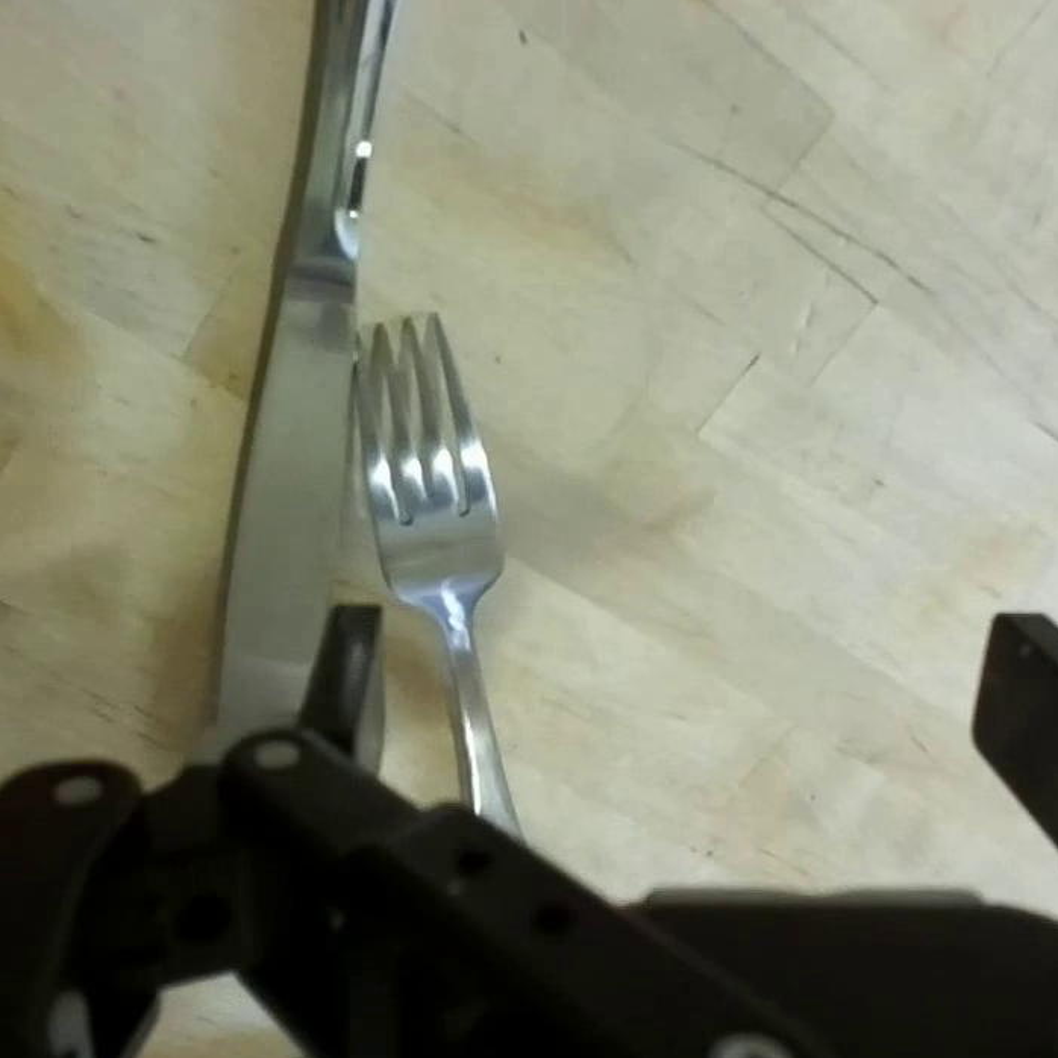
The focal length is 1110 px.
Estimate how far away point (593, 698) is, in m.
0.279
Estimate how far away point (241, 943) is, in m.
0.115
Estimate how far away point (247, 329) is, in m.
0.230
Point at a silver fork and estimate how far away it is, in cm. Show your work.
Location: (443, 543)
Edge pixels: (387, 589), (504, 563)
Span in the image = √((504 - 387)² + (589 - 563)²) = 120 px
Real span ≈ 2.7 cm
Distance = focal length × real span / span in the image = 1110 × 2.7 / 120 = 25.0 cm
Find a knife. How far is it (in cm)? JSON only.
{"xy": [293, 476], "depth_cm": 24.1}
